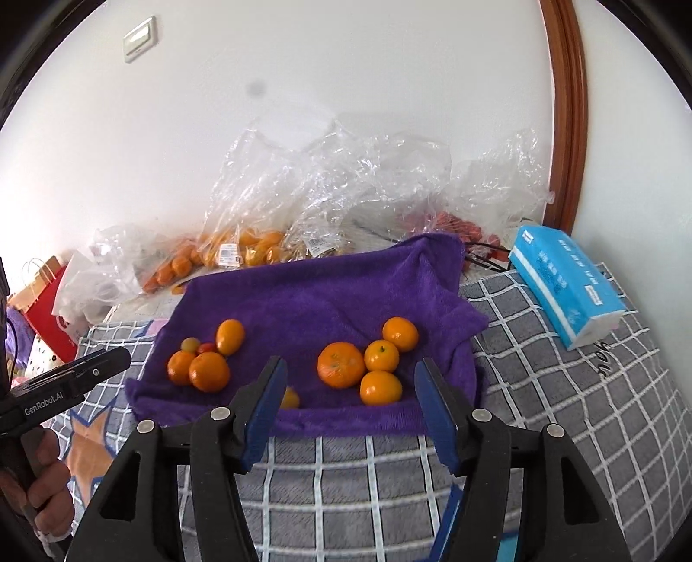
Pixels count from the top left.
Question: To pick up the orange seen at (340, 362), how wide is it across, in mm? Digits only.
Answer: 42

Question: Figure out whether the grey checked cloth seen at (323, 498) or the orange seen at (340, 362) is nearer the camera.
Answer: grey checked cloth

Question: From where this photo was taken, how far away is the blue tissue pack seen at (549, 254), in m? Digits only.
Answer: 0.237

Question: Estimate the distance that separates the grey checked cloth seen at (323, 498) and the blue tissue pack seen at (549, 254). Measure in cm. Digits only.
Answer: 32.4

